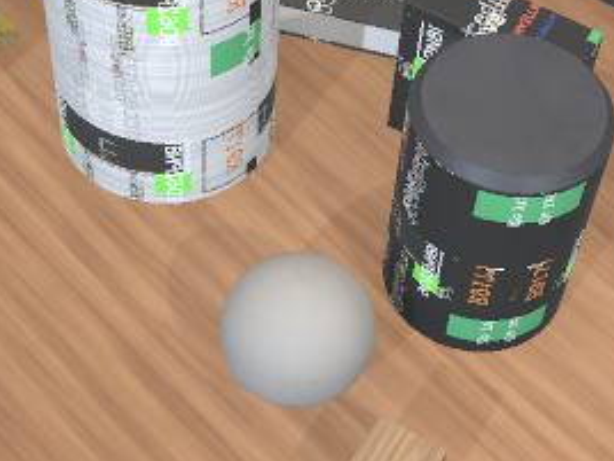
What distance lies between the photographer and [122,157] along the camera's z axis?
0.57m

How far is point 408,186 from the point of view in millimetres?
513

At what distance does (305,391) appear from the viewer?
1.689 feet

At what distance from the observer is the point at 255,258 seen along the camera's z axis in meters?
0.59
